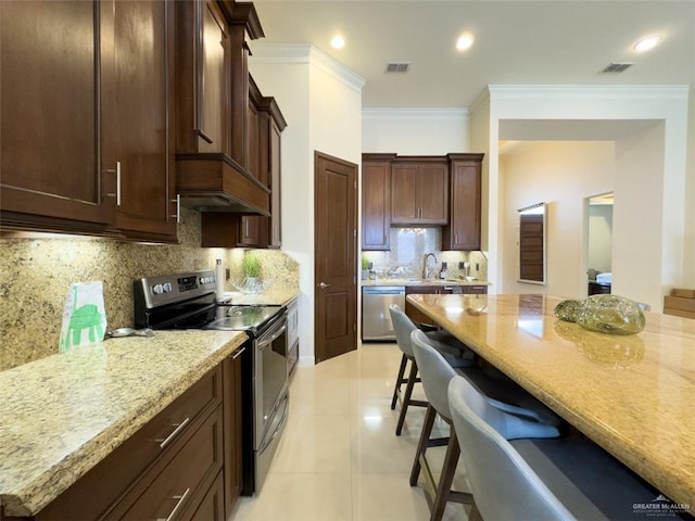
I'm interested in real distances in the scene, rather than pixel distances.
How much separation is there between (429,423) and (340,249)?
247 cm

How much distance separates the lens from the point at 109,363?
1.08 m

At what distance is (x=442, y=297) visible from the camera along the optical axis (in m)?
2.46

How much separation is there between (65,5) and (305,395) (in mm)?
2708

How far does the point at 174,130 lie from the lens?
4.78 ft

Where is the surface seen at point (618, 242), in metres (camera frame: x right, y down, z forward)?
(4.11, -0.27, 4.82)

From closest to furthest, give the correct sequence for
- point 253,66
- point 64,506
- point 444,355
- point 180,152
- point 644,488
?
point 64,506, point 644,488, point 180,152, point 444,355, point 253,66

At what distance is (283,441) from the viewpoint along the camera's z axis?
212cm

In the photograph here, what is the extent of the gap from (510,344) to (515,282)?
6.82 meters

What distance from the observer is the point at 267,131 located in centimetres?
298

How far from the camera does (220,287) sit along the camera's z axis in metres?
2.64

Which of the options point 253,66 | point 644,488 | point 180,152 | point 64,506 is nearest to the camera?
point 64,506

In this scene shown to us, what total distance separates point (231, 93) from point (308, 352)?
2576mm

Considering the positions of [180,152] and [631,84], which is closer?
[180,152]

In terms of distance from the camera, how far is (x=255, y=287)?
3.07 metres

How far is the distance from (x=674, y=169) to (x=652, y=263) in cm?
127

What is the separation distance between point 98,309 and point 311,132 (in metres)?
2.78

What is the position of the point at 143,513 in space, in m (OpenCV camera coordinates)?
(-0.53, 0.66, 0.82)

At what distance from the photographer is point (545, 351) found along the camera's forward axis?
1120 mm

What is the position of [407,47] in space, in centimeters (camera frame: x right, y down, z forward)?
(65, -230, 343)

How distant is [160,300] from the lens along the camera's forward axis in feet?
5.65

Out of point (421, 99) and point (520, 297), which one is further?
point (421, 99)

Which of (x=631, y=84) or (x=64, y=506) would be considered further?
(x=631, y=84)
